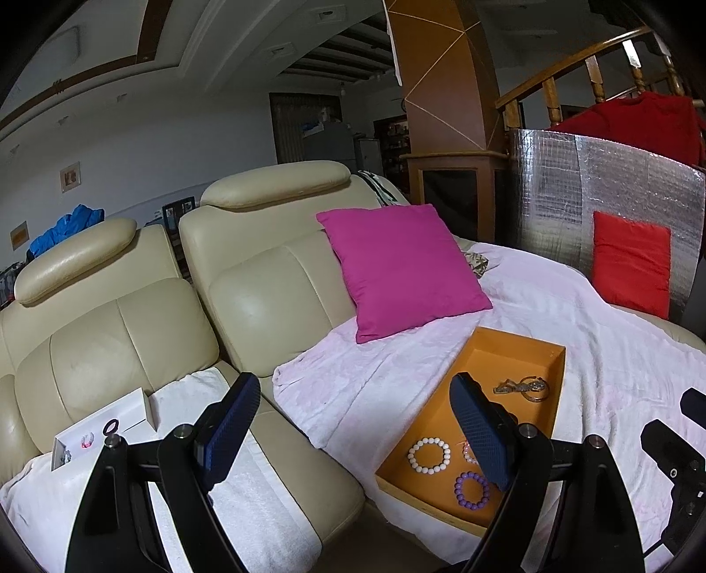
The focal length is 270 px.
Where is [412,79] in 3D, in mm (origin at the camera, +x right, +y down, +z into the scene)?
(274, -1016, 899)

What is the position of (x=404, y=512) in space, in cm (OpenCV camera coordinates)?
(8.2, 33.0, 32.7)

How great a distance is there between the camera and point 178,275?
2.338 feet

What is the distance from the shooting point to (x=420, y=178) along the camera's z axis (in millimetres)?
1136

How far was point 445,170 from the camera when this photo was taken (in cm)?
103.3

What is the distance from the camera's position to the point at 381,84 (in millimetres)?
3978

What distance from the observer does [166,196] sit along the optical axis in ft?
9.478

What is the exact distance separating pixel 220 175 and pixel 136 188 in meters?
1.316

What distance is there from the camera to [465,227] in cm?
109.5

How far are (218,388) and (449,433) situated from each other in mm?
496

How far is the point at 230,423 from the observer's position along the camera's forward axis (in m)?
0.083

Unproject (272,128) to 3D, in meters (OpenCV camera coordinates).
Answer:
(-1.313, -2.871, 3.658)

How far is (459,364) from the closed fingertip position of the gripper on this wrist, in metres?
0.399

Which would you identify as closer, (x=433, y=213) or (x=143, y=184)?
(x=433, y=213)

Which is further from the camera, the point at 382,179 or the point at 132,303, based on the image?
the point at 382,179

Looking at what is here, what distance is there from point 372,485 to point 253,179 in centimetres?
80.9

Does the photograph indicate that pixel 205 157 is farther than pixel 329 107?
No

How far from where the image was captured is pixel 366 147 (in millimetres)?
4407

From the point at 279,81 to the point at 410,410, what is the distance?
5112 millimetres

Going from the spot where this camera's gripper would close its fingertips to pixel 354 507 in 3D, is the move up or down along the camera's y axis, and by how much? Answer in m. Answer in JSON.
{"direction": "down", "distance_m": 0.300}

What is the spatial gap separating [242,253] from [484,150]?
3.136ft

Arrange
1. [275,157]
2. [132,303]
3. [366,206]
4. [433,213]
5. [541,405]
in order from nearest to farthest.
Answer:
[541,405]
[132,303]
[433,213]
[366,206]
[275,157]

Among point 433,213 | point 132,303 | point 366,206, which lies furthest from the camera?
point 366,206

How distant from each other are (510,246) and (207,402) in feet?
4.468

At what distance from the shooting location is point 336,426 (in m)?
0.455

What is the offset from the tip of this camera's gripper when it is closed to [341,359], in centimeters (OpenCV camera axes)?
(-2.5, 9.2, 46.9)

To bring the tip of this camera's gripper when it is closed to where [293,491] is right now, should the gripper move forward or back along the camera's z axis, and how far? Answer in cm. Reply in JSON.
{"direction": "forward", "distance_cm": 19.9}
